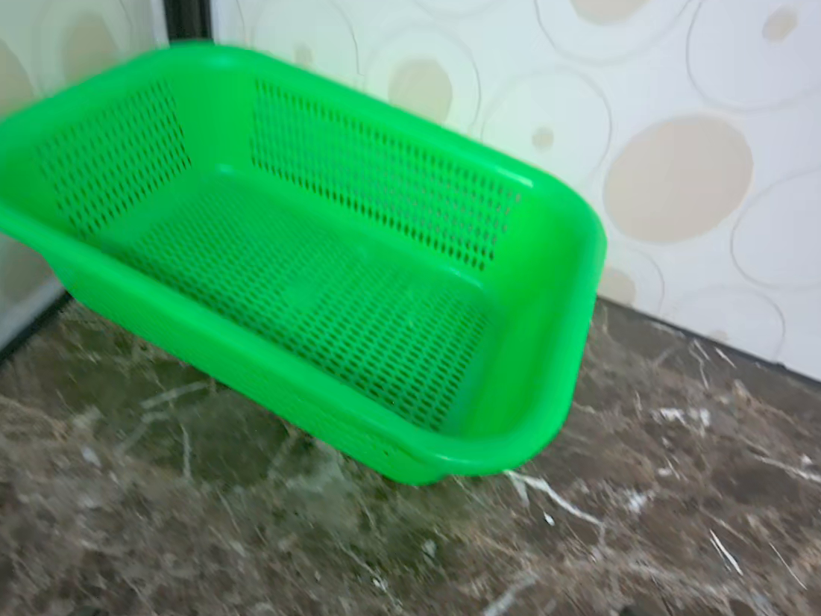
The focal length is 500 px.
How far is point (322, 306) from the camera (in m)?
0.390
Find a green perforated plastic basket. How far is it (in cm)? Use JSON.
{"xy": [361, 266], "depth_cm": 42.6}
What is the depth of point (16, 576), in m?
0.254
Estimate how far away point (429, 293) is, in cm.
41.8
